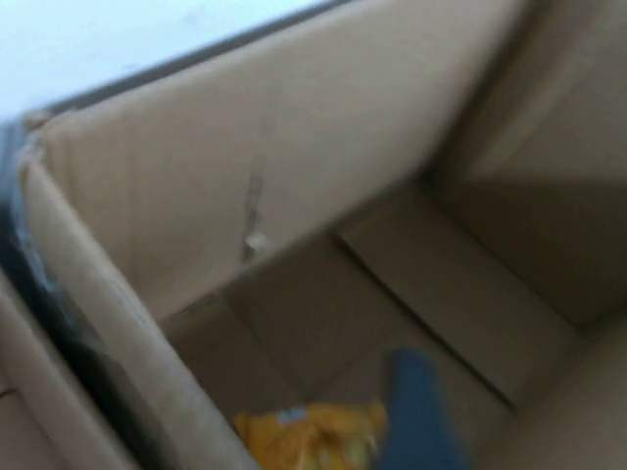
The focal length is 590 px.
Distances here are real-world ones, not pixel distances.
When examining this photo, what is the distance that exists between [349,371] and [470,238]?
6.10 inches

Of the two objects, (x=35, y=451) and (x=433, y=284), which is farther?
(x=433, y=284)

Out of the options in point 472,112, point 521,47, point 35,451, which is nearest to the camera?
point 35,451

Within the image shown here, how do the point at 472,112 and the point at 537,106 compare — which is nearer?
the point at 537,106

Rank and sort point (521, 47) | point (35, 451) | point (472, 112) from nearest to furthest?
point (35, 451), point (521, 47), point (472, 112)

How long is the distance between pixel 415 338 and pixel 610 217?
0.463 ft

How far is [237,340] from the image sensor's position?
1.190 feet

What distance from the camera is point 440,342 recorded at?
15.73 inches

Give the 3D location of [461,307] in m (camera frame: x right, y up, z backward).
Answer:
(0.107, -0.046, -0.417)

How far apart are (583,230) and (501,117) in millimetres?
90

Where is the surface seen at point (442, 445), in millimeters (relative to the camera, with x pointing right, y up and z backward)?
(17, -26, -76)

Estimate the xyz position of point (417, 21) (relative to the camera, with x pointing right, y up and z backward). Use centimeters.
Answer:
(4.6, 9.5, -25.6)

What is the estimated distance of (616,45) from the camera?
0.310 m

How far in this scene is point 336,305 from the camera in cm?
39.3

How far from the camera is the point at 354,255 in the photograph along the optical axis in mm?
421

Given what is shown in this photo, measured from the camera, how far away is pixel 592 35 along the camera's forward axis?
31.6 cm

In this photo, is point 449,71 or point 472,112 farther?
point 472,112

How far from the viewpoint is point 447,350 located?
399 millimetres

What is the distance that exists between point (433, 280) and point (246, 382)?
156mm

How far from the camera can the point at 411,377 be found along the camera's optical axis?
0.095 m

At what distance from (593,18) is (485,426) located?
0.243 metres

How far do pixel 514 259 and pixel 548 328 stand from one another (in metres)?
0.054

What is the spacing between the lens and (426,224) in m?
0.452
